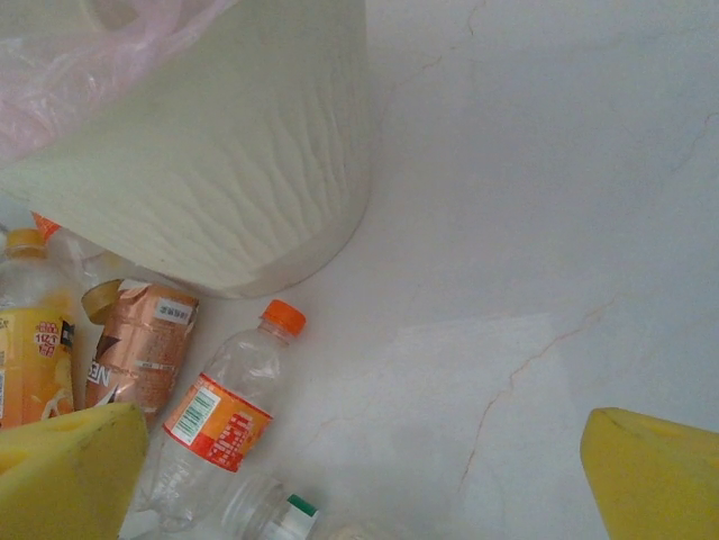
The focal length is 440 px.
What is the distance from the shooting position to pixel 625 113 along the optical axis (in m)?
0.383

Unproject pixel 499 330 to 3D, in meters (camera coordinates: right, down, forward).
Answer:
(0.106, 0.045, 0.329)

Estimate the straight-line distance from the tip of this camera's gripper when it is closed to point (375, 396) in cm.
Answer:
23.6

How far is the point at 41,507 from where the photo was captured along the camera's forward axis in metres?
0.066

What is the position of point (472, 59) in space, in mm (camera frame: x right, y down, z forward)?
(111, -203, 423)

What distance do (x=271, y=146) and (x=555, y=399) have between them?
254mm

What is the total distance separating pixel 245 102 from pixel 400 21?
35.5cm

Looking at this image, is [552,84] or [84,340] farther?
[552,84]

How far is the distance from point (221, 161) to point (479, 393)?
0.235 metres

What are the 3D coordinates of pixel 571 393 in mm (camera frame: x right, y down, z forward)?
(150, 86, 308)

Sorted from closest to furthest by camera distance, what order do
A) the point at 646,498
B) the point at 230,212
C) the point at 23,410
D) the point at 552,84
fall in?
1. the point at 646,498
2. the point at 230,212
3. the point at 23,410
4. the point at 552,84

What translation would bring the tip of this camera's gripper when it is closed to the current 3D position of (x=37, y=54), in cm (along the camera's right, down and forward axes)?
(-8.3, -8.8, 1.7)

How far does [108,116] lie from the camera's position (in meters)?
0.134

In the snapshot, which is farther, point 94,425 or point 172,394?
point 172,394

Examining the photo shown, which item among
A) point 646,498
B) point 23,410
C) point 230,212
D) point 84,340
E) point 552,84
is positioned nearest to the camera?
point 646,498

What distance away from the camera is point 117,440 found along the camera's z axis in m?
0.085

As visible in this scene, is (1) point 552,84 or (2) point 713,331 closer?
(2) point 713,331

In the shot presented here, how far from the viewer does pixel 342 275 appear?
1.177 ft

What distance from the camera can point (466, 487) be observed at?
29.5cm

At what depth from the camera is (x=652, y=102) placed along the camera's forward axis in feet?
1.260

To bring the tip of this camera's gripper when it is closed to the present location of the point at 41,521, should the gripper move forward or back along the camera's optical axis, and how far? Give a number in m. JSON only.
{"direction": "back", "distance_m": 0.028}

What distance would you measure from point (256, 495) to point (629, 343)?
27.6cm

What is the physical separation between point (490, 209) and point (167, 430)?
11.34 inches

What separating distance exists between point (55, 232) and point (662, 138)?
500 millimetres

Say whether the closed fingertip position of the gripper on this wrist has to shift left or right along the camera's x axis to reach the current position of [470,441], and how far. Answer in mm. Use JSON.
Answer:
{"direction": "right", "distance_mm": 77}

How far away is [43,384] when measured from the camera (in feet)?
1.008

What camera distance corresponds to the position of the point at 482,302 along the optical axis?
0.338 m
